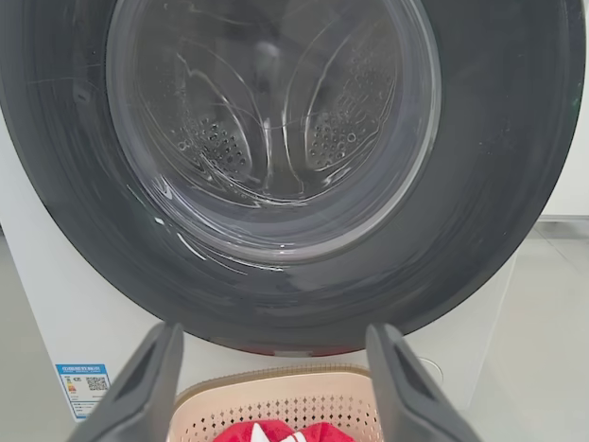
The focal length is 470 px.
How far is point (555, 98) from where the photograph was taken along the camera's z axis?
318 mm

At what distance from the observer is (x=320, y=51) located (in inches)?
17.89

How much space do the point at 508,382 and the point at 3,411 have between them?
2.589ft

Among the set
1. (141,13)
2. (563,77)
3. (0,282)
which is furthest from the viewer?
(0,282)

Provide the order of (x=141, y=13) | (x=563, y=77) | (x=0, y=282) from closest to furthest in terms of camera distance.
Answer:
(x=563, y=77) → (x=141, y=13) → (x=0, y=282)

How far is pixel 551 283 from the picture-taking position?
1.026m

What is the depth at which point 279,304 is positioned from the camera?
1.568 ft

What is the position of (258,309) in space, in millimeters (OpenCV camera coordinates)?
(-38, 95, 481)

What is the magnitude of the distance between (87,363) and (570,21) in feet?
1.963

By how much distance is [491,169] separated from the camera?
35.8 centimetres

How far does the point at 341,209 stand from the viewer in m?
0.500

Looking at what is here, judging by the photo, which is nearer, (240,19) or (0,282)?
(240,19)

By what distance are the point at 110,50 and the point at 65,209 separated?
157 millimetres

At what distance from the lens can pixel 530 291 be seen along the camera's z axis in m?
0.996

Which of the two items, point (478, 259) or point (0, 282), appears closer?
point (478, 259)

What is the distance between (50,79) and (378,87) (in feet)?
0.967

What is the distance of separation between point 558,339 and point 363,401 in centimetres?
49.3

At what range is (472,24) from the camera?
1.082ft

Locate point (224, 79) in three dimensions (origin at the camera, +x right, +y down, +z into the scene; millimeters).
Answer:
(-70, -139, 478)

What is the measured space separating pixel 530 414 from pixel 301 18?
0.637 meters

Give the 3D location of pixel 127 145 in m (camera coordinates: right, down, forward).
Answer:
(-0.169, -0.074, 0.472)

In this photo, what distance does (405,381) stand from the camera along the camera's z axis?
0.258 ft

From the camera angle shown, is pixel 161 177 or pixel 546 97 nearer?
pixel 546 97
